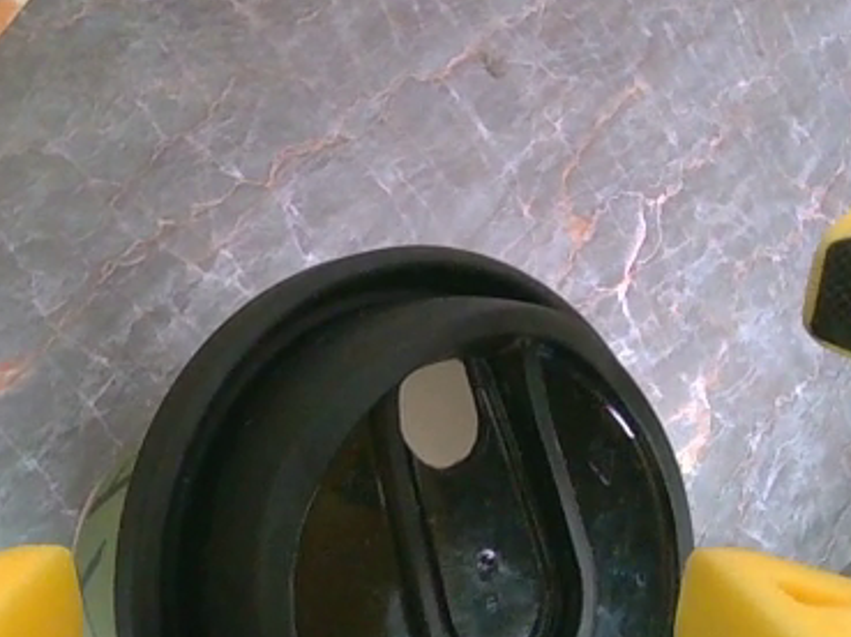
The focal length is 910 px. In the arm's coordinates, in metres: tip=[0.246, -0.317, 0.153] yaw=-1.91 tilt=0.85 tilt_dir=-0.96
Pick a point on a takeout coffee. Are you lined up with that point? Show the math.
Takeout coffee: at (413, 552)
Where the gripper would land if lowered vertically: (302, 571)
Offset right in the picture ≈ 0.015 m
Offset up in the picture ≈ 0.001 m
Picture right, in the arm's axes = (cos(yaw), sin(yaw)) = (cos(-1.91), sin(-1.91)) = (-0.333, -0.943)
Picture up, in the arm's axes = (-sin(yaw), cos(yaw)) = (0.943, -0.333)
Move = offset right × picture right + offset up × picture up = 0.015 × (-0.333, -0.943) + 0.001 × (0.943, -0.333) = (-0.004, -0.014) m
Goal = tip + move = (0.246, -0.317) + (-0.004, -0.014) = (0.242, -0.331) m
Length of the move = √((-0.004)² + (-0.014)²) = 0.015 m
Lined up (within 0.02 m)? 0.015 < 0.02, so yes
